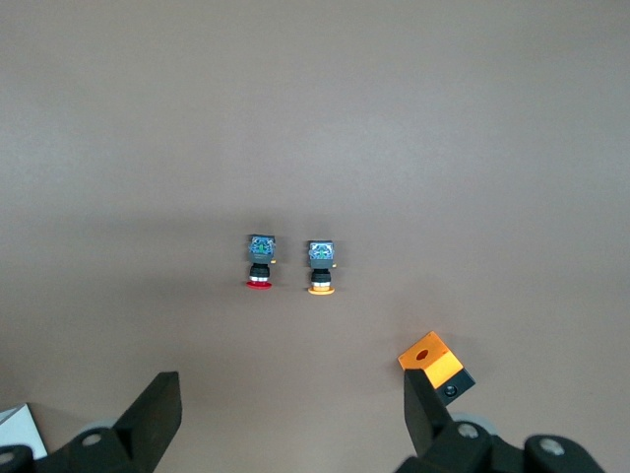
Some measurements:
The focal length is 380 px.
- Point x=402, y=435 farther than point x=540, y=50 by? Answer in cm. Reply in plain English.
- Taking point x=540, y=50 as the reference, point x=402, y=435 is farther away by 8.8 cm.
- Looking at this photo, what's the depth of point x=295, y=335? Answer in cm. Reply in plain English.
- From the viewpoint of this photo, point x=295, y=335 is 59.0 cm away.
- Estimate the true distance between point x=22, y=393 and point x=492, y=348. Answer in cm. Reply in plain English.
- A string stretched from point x=22, y=393 to point x=492, y=348 would measure 74.1 cm.
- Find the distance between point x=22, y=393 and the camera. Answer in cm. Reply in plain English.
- Point x=22, y=393 lies at roughly 58.8 cm from the camera.
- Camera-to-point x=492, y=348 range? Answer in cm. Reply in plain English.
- The distance from the camera to point x=492, y=348 comes out to 60.1 cm.
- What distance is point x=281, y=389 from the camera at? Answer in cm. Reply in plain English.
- The image puts point x=281, y=389 at a depth of 60.3 cm.
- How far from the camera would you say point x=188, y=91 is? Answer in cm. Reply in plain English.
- The camera sees point x=188, y=91 at a depth of 53.0 cm.
